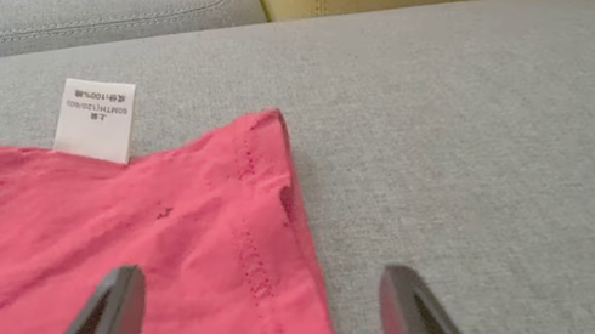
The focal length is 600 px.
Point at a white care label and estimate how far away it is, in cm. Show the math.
Pixel: (98, 102)
Edge pixels: (90, 155), (98, 81)
Size in the image = sqrt((98 - 90)^2 + (155 - 81)^2) = 74 px
Actual size: about 2.8 cm
Depth = focal length * actual size / size in the image = 600 * 2.8 / 74 = 22.7 cm
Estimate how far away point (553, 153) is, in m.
0.216
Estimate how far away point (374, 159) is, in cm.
21.8
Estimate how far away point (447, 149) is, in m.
0.221
